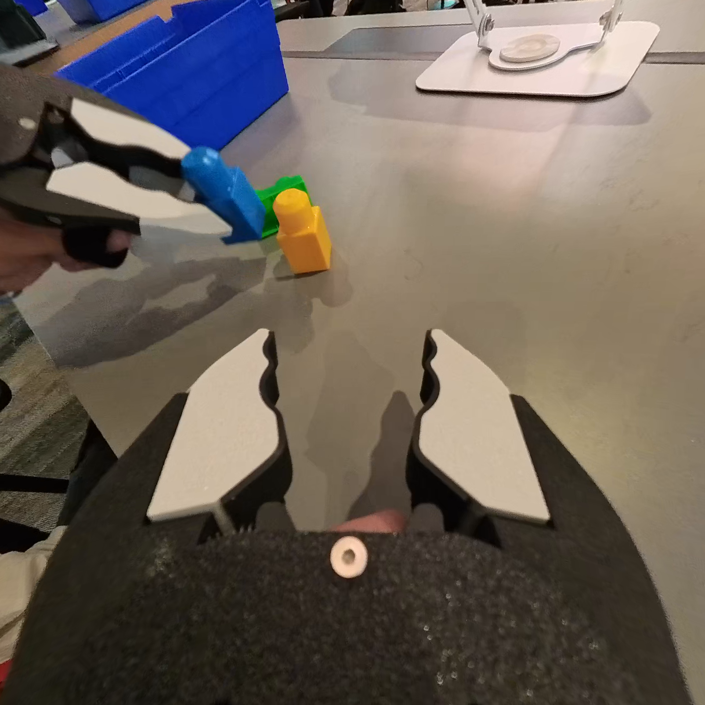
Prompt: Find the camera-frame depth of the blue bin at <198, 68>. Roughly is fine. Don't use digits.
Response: Three hundred forty millimetres.

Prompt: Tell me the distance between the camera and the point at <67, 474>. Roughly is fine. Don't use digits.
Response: One thousand fifty-seven millimetres.

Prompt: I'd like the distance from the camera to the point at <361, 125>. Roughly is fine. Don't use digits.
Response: Three hundred sixty-two millimetres.

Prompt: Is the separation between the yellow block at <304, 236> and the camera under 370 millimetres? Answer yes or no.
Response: Yes.

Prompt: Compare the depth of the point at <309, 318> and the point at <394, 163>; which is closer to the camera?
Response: The point at <309, 318>.

